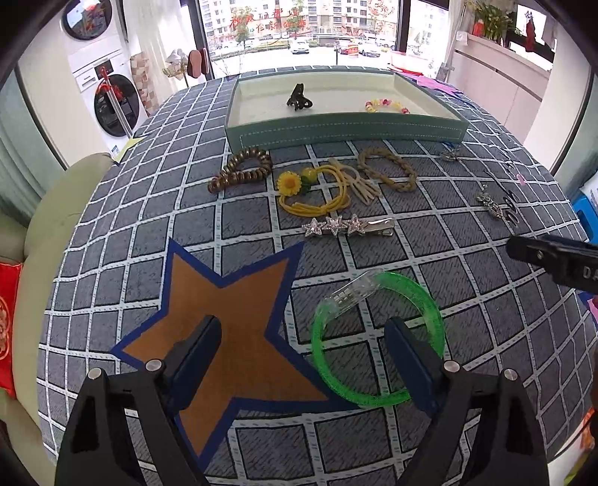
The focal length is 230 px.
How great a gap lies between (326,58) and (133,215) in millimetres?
2166

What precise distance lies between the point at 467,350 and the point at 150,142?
1.427 feet

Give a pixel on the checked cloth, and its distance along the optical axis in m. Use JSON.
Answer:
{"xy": [411, 261], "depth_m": 0.141}

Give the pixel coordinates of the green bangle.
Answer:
(377,338)

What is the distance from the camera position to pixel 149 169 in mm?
221

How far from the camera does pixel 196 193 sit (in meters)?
0.187

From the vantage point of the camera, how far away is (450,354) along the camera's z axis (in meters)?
0.107

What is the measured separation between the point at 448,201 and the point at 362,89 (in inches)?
10.86

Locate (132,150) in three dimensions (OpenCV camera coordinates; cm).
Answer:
(-26.8, -16.8, 26.6)

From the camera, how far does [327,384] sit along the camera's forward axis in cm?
10.6

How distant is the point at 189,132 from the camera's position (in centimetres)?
26.0

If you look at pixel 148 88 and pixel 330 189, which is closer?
pixel 330 189

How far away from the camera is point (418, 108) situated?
0.277 m

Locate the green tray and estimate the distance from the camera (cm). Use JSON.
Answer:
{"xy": [347, 129], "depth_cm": 20.2}

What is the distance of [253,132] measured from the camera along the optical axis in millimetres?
190

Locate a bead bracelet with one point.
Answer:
(387,106)

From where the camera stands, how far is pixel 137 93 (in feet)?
3.561

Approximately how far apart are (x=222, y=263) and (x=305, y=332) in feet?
0.232

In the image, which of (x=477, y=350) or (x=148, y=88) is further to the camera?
(x=148, y=88)

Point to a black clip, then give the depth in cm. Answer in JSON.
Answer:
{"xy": [298, 98], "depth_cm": 24.1}

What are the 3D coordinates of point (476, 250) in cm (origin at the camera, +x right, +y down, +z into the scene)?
(13.7, -0.4, 14.2)

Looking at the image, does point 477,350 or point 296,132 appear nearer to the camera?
point 477,350
